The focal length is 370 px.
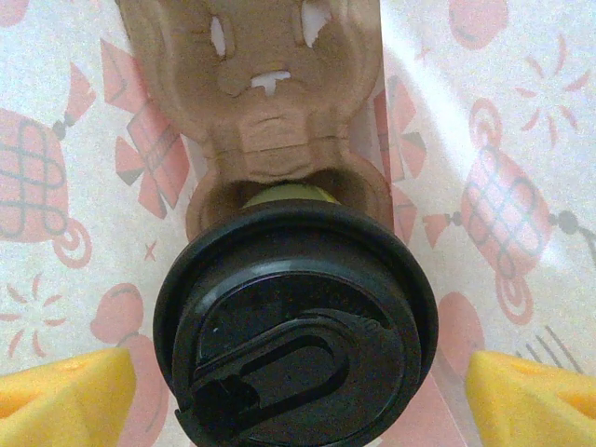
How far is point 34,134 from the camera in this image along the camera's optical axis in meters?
0.101

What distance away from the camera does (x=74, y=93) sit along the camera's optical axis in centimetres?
12.0

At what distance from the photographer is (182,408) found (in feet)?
0.341

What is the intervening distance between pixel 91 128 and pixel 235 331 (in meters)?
0.088

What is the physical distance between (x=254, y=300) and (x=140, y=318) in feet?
0.224

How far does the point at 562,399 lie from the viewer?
68mm

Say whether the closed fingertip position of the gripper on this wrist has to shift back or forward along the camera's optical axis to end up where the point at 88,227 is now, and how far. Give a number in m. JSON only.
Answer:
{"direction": "forward", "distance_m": 0.025}

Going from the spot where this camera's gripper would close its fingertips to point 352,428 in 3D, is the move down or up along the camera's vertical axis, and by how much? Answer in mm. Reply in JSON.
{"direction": "down", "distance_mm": 23}

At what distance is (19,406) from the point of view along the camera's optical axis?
71mm

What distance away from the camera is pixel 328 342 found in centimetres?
9.6

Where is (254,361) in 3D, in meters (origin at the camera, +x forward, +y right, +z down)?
(0.099, -0.012, 0.036)

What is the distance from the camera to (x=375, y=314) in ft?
0.311

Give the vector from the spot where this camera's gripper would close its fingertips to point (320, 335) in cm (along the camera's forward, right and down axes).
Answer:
(0.2, 0.5, -0.8)

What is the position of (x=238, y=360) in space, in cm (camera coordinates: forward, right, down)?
(9.9, -1.6, 3.6)

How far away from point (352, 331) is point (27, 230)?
89mm

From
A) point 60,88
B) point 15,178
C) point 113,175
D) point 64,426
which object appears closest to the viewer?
point 64,426

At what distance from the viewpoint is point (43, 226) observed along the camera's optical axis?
0.100 m

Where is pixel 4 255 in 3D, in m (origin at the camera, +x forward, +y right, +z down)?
(0.087, -0.070, 0.007)

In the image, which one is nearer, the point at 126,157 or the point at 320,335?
the point at 320,335

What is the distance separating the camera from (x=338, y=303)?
9.4 centimetres

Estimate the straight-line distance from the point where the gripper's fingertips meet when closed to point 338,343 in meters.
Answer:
0.012

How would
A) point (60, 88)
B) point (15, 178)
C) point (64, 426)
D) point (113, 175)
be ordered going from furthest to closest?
point (113, 175) → point (60, 88) → point (15, 178) → point (64, 426)

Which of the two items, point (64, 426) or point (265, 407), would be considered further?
point (265, 407)

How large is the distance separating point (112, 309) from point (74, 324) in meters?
0.018

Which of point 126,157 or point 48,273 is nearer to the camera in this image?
point 48,273

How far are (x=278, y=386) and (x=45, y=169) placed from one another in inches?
3.54
